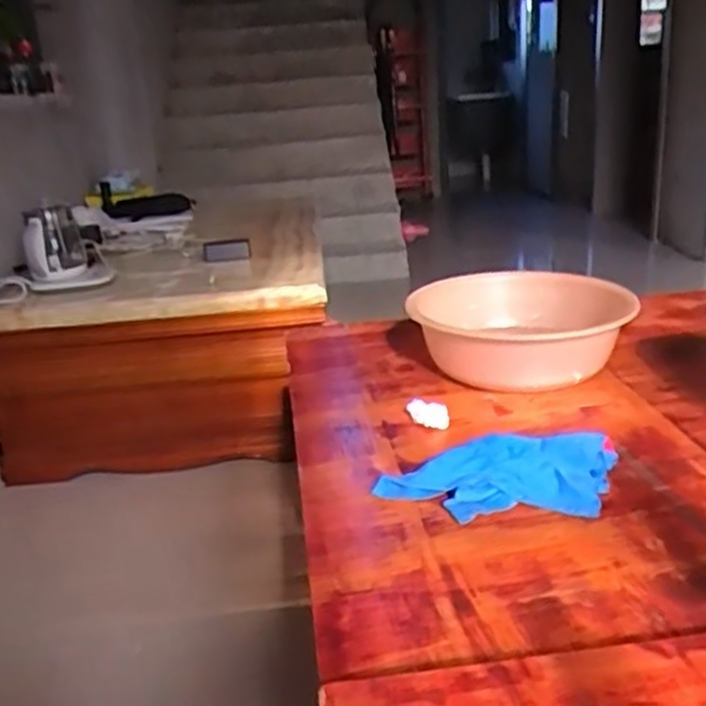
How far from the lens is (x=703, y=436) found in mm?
908

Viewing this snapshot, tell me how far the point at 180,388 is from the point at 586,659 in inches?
59.07

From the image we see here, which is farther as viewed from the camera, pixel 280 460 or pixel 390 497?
pixel 280 460

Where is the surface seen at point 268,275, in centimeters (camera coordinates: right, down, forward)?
(-23.0, -21.2, 205.5)

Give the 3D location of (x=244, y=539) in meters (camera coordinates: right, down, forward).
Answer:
(-0.283, 0.488, 1.968)

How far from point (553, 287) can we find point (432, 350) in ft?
0.880

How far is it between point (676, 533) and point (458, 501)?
0.212 m

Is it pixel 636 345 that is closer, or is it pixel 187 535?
pixel 636 345

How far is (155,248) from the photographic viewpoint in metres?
2.444

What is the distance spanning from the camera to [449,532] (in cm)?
75.5

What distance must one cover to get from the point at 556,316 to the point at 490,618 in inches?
26.18

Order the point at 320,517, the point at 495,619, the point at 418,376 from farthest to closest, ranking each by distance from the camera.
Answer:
1. the point at 418,376
2. the point at 320,517
3. the point at 495,619

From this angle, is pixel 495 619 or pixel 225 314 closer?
pixel 495 619

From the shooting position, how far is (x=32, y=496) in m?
1.999

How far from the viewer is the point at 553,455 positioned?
0.839 metres

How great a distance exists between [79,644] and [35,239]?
3.406ft

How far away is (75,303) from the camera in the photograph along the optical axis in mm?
1863

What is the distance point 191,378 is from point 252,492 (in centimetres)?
34.0

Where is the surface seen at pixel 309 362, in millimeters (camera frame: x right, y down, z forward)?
(-70, 16, 1223)

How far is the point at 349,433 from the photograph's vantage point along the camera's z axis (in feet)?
3.216

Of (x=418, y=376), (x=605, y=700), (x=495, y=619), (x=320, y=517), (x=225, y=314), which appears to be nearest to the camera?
(x=605, y=700)

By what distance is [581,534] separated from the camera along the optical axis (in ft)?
2.414

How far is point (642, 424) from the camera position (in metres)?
0.958
